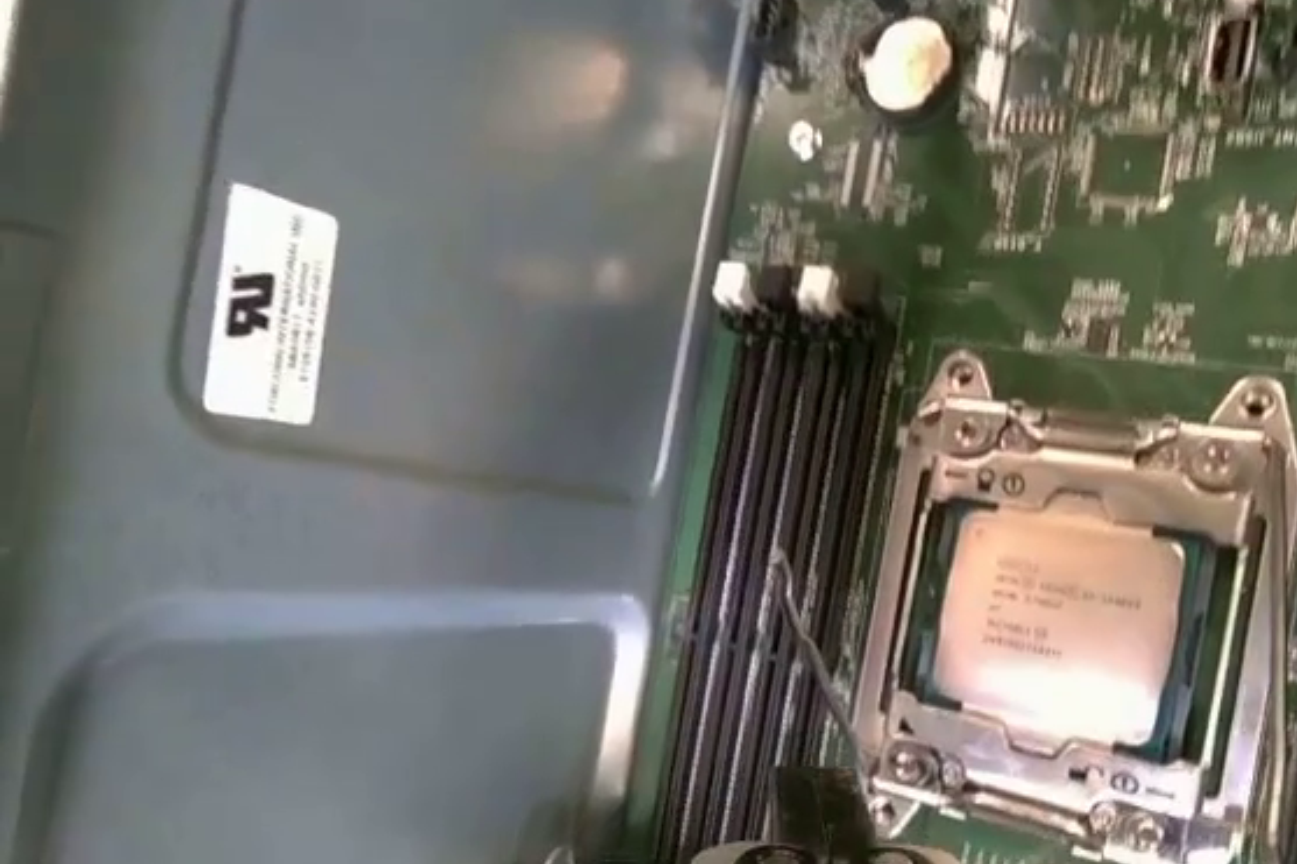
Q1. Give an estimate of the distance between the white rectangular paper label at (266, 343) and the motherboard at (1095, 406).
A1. Roughly 5.7 inches.

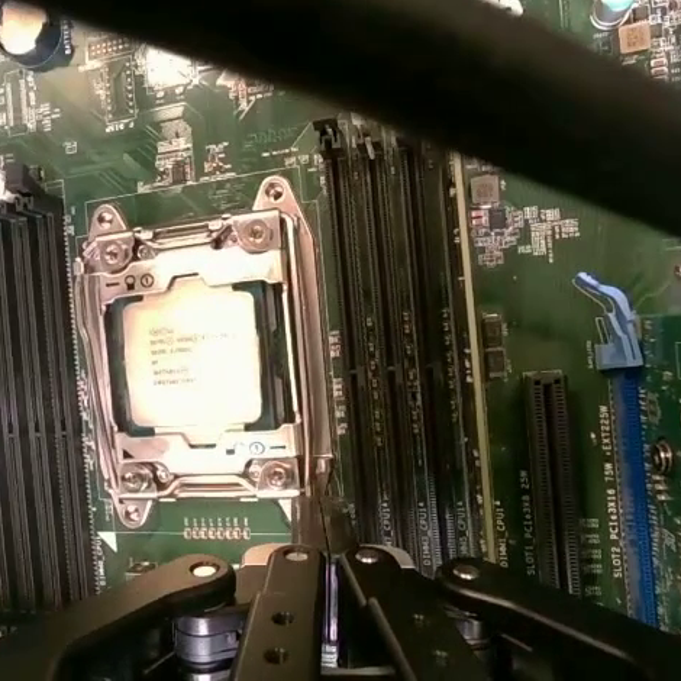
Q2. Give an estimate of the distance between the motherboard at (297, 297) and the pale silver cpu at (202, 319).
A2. Roughly 1.1 inches.

